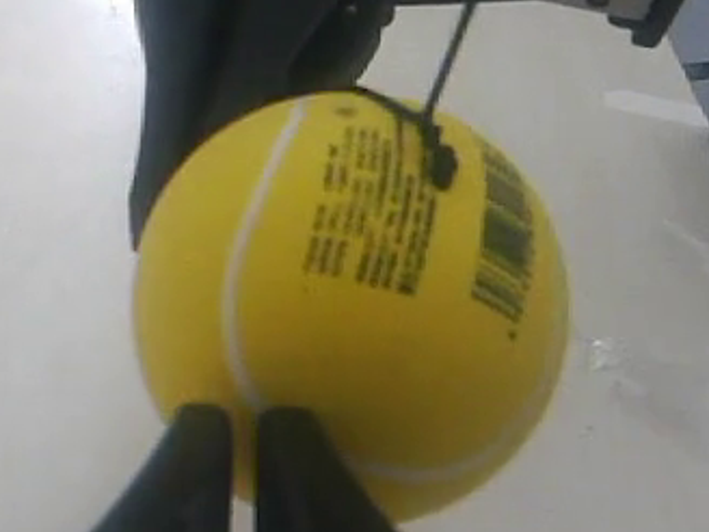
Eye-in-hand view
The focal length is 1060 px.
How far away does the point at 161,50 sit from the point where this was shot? 16.6 centimetres
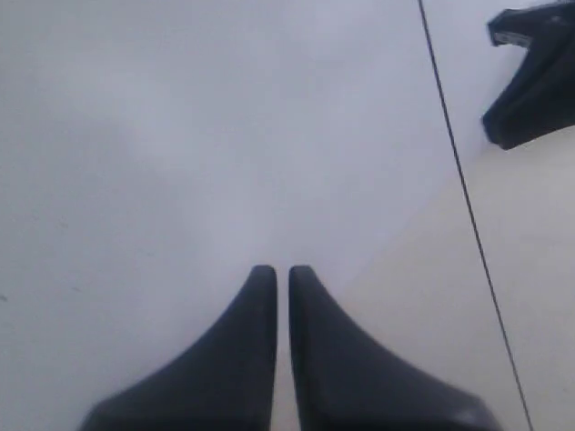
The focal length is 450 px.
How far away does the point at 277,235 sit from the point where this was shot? 64.8 centimetres
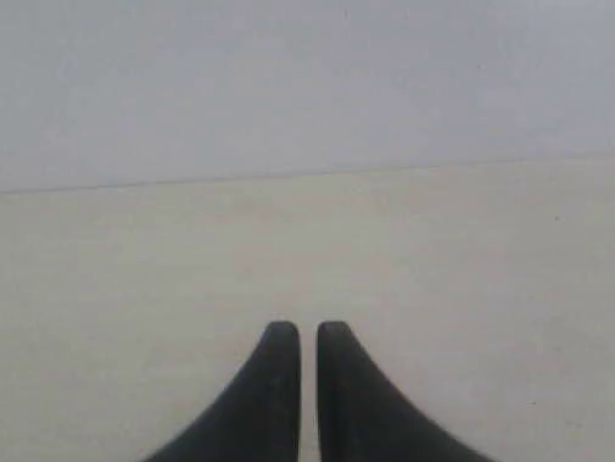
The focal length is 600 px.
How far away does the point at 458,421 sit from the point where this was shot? 36.1 centimetres
